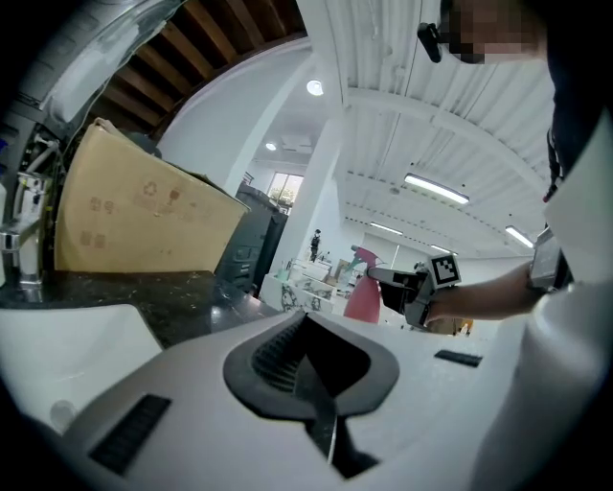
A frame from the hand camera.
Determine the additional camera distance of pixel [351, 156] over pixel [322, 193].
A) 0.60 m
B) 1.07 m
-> B)
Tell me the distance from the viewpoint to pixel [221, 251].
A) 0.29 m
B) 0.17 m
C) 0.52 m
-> C)
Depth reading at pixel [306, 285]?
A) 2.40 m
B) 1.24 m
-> B)
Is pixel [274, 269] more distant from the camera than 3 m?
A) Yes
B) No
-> B)
